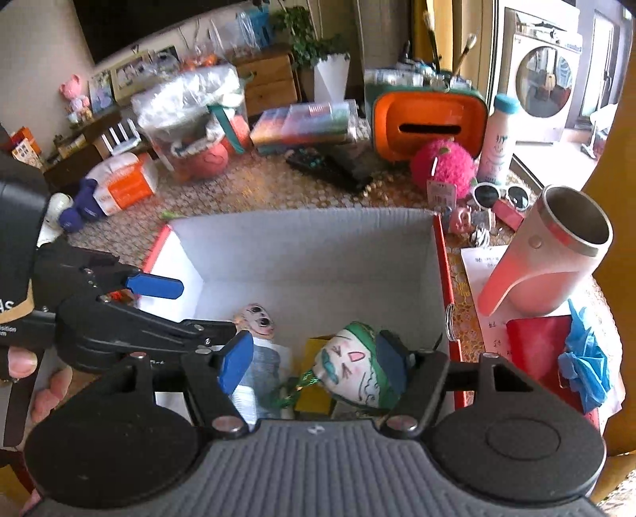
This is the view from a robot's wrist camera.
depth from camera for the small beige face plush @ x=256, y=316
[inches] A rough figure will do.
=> 12 in
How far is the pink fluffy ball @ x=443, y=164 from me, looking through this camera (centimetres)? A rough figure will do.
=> 36 cm
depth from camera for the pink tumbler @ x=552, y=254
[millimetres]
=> 194 mm
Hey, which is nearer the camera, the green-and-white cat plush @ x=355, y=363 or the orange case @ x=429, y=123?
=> the green-and-white cat plush
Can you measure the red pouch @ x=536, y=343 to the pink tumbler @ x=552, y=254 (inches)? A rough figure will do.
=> 4 in
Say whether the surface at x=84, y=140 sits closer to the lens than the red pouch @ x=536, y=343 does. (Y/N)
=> N
